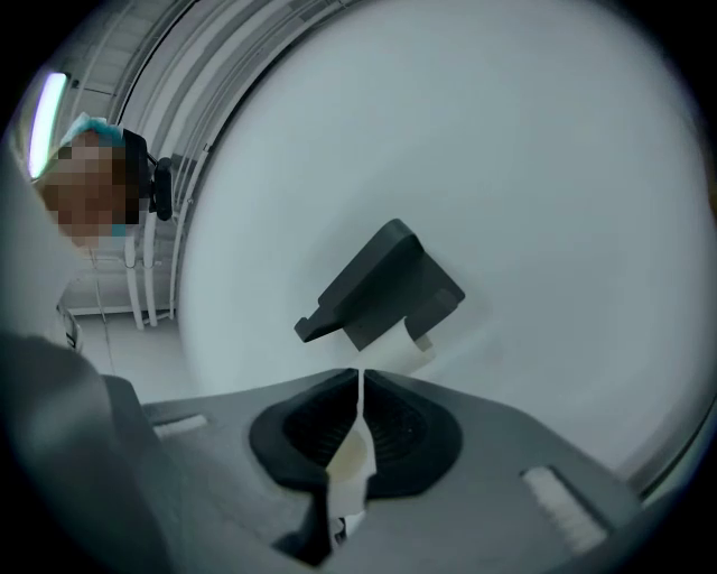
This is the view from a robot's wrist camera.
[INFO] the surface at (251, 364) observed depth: 45.0 centimeters.
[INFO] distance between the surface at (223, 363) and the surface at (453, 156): 100.0 centimeters.
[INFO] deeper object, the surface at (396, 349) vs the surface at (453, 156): The surface at (453, 156).
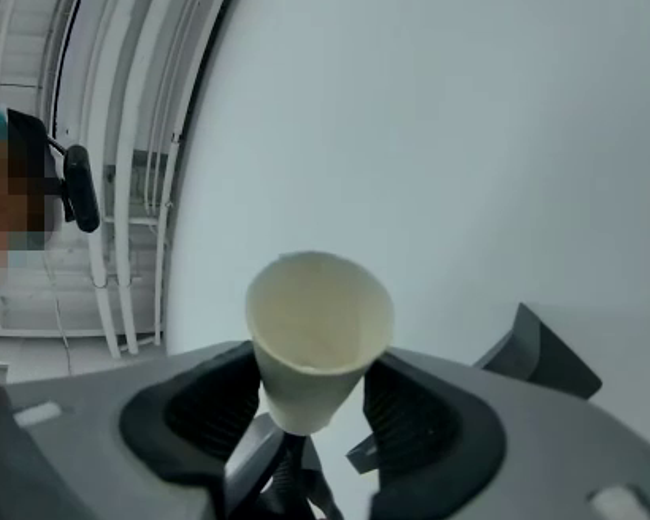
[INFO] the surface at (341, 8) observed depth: 28.3 centimeters.
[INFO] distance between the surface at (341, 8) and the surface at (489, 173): 39.0 centimeters.
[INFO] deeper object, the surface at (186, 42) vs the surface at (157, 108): The surface at (157, 108).
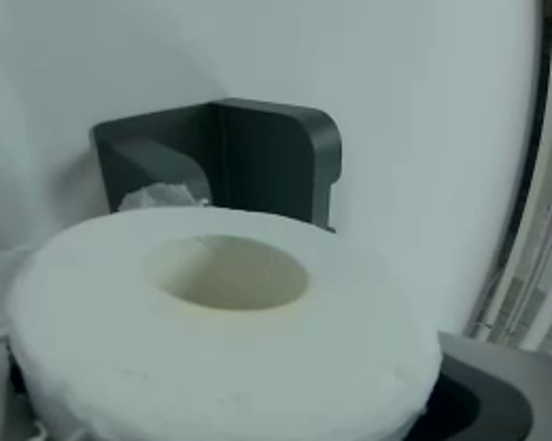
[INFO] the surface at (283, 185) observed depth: 18.7 centimeters.
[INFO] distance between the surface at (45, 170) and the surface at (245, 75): 14.7 centimeters.
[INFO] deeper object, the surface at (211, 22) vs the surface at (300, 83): The surface at (300, 83).
